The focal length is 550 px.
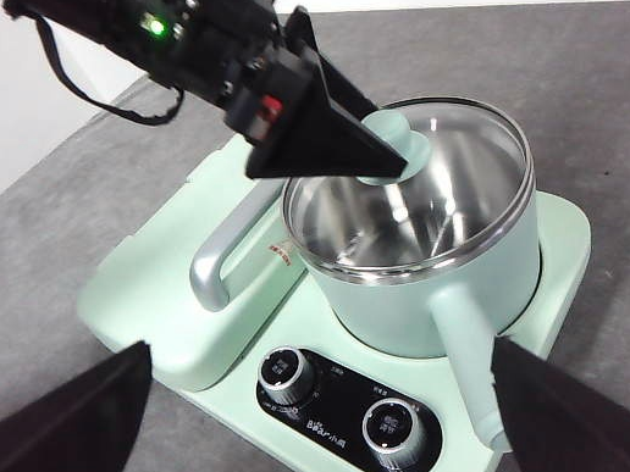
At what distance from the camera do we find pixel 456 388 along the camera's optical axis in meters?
0.335

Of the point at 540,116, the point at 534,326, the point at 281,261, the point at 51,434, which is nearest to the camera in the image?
the point at 51,434

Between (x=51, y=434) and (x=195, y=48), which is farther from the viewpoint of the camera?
(x=195, y=48)

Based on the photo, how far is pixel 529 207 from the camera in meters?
0.313

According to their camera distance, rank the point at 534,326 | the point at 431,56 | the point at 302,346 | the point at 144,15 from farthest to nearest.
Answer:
the point at 431,56, the point at 302,346, the point at 534,326, the point at 144,15

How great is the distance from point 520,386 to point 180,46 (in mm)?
217

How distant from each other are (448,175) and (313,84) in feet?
0.393

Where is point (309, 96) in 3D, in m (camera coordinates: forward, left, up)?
(0.271, 0.003, 0.069)

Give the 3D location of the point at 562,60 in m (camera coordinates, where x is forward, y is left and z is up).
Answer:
(0.601, -0.272, 0.193)

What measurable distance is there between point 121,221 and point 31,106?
942 millimetres

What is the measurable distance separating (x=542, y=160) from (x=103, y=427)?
492 mm

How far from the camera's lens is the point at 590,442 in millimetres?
84

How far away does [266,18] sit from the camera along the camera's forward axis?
10.29 inches

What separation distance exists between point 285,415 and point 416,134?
19.6 centimetres

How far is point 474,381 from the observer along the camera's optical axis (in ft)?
0.879

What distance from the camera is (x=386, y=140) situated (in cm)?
31.0

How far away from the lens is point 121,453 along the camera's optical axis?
0.108 meters

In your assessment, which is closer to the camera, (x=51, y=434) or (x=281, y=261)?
(x=51, y=434)

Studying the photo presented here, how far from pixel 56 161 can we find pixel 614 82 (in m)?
0.769

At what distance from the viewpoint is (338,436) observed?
337mm

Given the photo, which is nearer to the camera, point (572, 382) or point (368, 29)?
point (572, 382)

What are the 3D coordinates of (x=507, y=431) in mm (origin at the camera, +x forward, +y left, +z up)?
(113, -39, -40)

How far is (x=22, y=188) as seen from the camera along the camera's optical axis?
0.837 m
